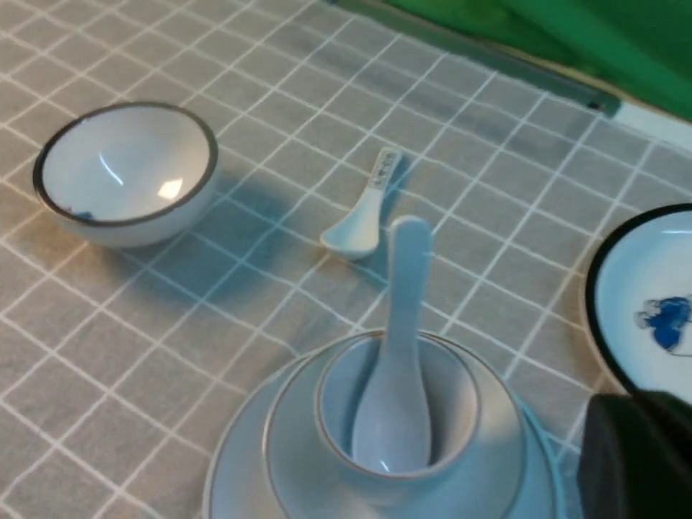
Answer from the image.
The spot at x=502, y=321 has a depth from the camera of 41.2 centimetres.
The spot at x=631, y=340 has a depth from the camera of 39.3 centimetres.
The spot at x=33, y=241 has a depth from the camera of 46.2 centimetres.
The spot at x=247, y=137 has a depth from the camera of 52.0 centimetres.
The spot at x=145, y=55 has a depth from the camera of 58.4 centimetres.
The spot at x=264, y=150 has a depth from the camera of 51.0 centimetres.
